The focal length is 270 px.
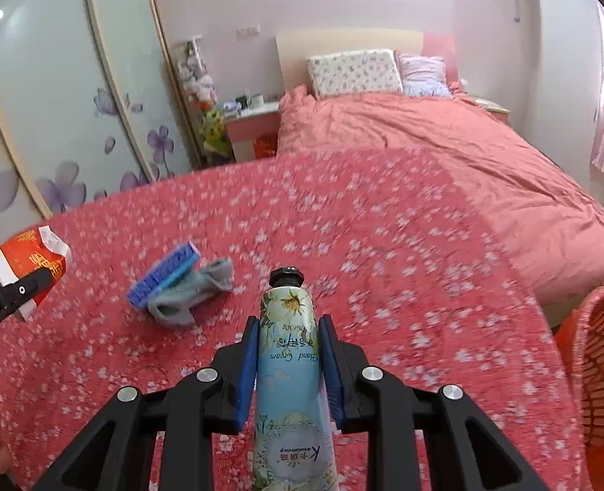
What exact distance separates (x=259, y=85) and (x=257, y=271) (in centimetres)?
208.3

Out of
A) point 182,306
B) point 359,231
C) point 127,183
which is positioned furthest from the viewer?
point 127,183

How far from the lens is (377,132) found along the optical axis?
1103 millimetres

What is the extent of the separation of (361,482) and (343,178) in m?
0.316

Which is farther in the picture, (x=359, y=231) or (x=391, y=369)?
(x=359, y=231)

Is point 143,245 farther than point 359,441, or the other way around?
point 143,245

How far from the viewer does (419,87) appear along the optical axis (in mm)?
1582

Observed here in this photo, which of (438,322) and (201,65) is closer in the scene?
(438,322)

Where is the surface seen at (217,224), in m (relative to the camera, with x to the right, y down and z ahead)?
(-0.096, -0.024, 0.294)

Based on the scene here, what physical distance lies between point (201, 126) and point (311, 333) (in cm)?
221.2

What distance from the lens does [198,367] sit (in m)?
0.170

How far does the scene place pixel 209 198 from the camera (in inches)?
13.42

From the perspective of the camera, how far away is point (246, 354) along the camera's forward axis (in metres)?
0.088

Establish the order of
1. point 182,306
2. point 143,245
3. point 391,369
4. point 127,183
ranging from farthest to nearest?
point 127,183 > point 143,245 > point 182,306 > point 391,369

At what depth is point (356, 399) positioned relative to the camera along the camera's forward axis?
2.66 inches

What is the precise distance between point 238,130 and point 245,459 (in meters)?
1.947

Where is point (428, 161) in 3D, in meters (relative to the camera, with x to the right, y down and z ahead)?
(0.187, -0.125, 0.352)

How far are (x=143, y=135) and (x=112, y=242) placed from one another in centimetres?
142.9

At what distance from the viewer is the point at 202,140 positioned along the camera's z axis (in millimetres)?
2058

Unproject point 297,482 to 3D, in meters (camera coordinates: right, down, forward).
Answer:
(0.000, 0.079, 0.063)

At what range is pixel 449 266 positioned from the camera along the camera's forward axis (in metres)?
0.209

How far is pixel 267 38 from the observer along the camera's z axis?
5.204ft

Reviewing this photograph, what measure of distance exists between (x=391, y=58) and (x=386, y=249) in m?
1.986
